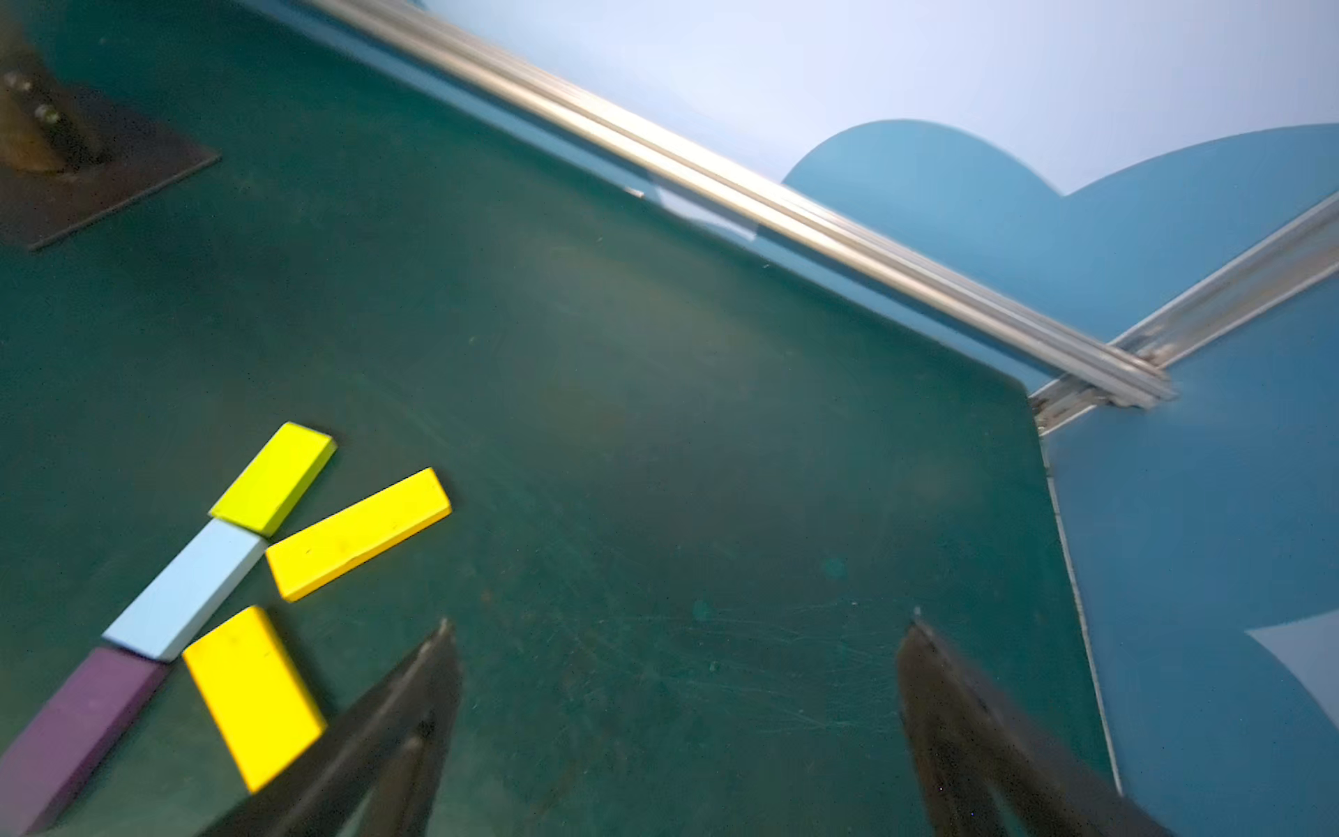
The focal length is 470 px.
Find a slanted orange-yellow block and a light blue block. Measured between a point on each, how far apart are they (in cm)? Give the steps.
Slanted orange-yellow block: at (314, 556), depth: about 27.7 cm
Light blue block: at (155, 626), depth: about 24.2 cm
Offset in the image plane: about 6.0 cm
Depth offset = 27.7 - 24.2 = 3.5 cm
Total distance = sqrt(offset in the image plane^2 + depth offset^2) = sqrt(6.0^2 + 3.5^2) = 6.9 cm
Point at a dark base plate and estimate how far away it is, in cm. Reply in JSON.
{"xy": [146, 172], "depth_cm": 39.6}
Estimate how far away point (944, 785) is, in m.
0.08
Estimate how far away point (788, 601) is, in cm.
35.6
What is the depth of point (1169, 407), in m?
0.48
